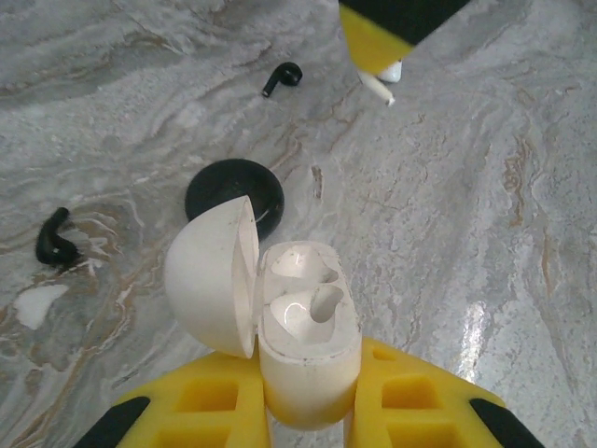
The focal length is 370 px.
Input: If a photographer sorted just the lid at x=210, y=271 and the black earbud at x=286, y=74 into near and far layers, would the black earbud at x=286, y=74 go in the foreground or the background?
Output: the background
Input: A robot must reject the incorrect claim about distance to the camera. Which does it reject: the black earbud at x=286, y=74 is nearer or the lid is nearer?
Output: the black earbud is nearer
